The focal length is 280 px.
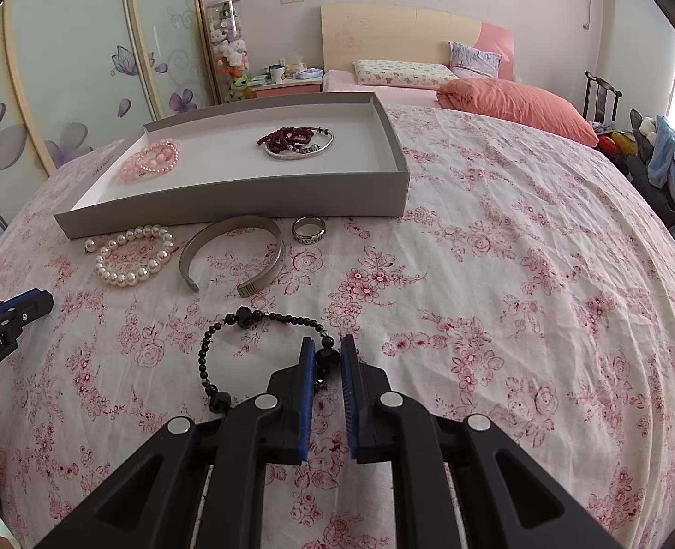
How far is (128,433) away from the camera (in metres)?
0.097

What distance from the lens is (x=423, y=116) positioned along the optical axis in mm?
330

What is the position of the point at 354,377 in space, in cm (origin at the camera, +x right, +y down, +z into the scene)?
(0.5, 3.2, 8.5)

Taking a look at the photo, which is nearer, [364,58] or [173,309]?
[173,309]

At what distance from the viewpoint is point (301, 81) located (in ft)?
5.065

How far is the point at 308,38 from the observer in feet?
5.046

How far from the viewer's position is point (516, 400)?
0.350 feet

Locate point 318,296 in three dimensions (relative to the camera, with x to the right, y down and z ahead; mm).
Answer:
(-10, 11, 149)

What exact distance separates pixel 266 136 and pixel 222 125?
0.316ft

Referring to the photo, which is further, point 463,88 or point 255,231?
point 463,88

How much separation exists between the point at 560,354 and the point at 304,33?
229.4 centimetres

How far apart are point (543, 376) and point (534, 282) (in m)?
0.063

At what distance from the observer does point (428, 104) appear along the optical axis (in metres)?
1.219

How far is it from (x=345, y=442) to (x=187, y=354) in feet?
0.291

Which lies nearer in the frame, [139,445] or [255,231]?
[139,445]

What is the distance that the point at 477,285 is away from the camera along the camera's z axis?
0.494 feet

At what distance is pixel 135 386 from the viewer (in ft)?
0.372

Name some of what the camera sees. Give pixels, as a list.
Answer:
- black beaded bracelet (255, 319)
